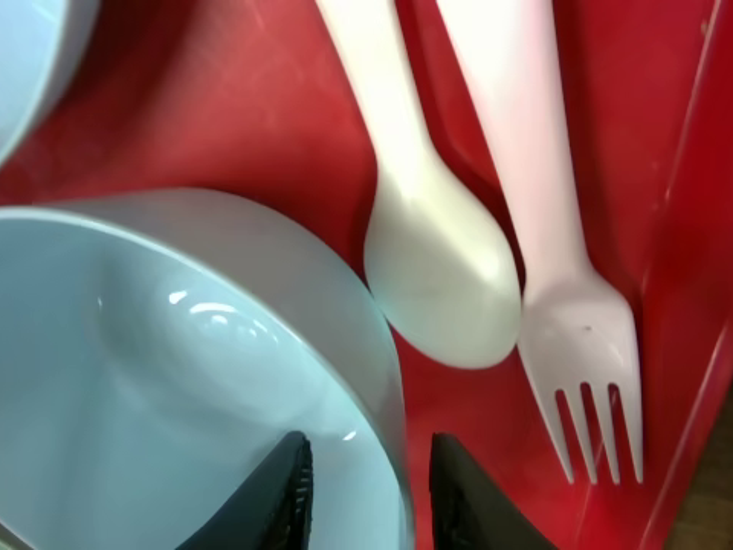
Q: If I'm looking through this camera, how far away is pixel (138,213) in meters? Leave out the unit.
A: 0.088
Q: How far back from the lens is pixel (477,66) in meters? Leave out the unit.
A: 0.088
Q: How far away from the viewer does pixel (316,63) sit in meters? Leave out the unit.
A: 0.102
Q: Checking: how far is pixel (136,185) from my camera right now in meters? Leave out the unit.
A: 0.128
Q: Is pixel (16,254) more distant from the camera than 0.073 m? Write 1 for yes and 0 for no.
A: 1
